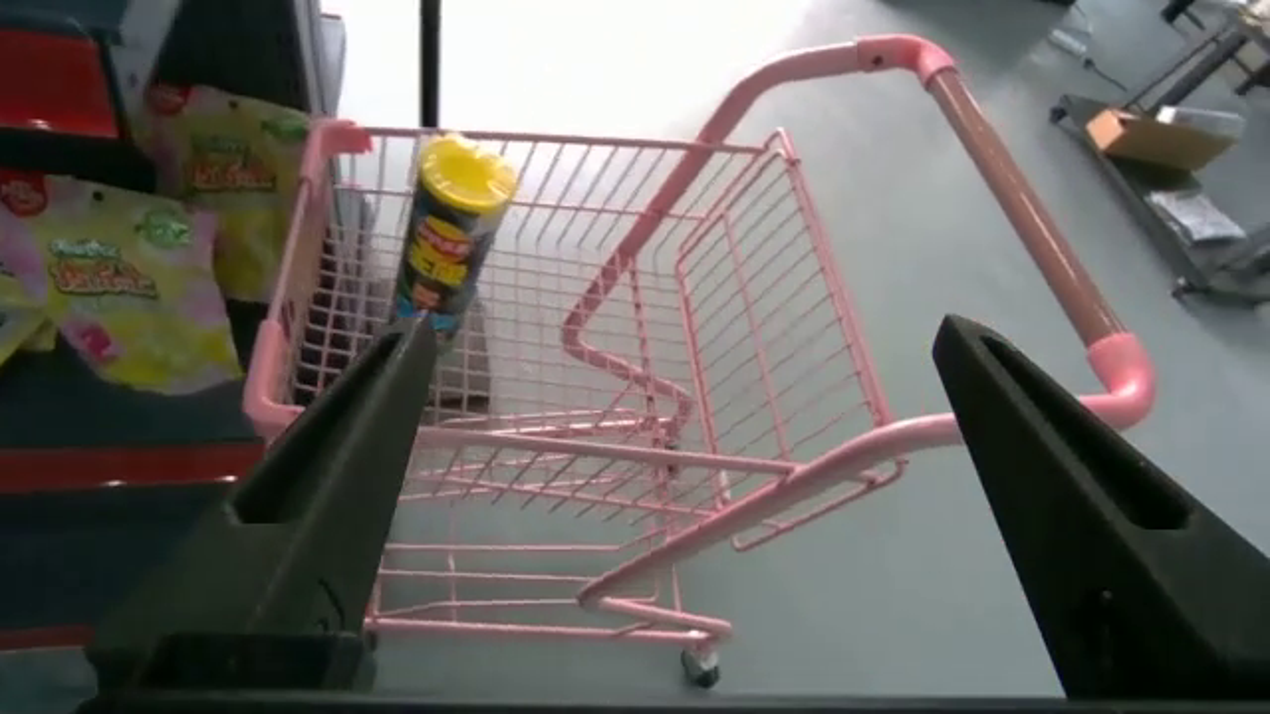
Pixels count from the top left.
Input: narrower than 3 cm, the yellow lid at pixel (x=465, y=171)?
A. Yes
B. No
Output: B. No
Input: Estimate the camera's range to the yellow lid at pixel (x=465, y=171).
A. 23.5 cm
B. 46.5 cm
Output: B. 46.5 cm
